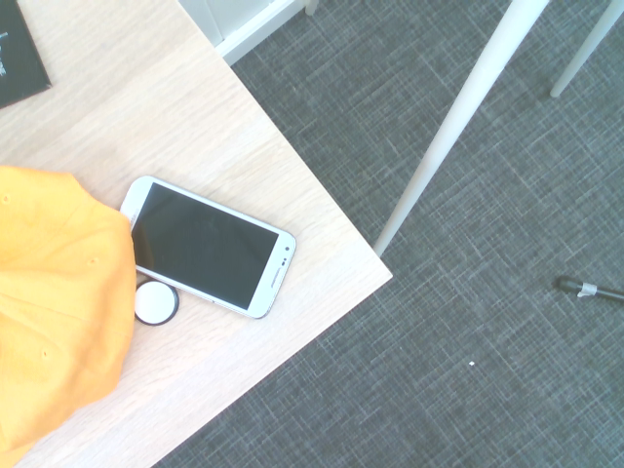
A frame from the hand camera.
Report the depth value at point (219, 297). Give it in cm. Roughly is fine.
Answer: Close to 43 centimetres.
Of point (283, 423) and point (58, 110), is the latter farther from the camera? Return a boolean.
Answer: False
Point (52, 45) and point (400, 385): how much farther off is the second one, in cm? Roughly is fine.
Answer: Depth difference is 65 centimetres.
What distance is there between point (219, 297) and point (283, 423), in cm? Roughly is fine.
Answer: roughly 74 centimetres
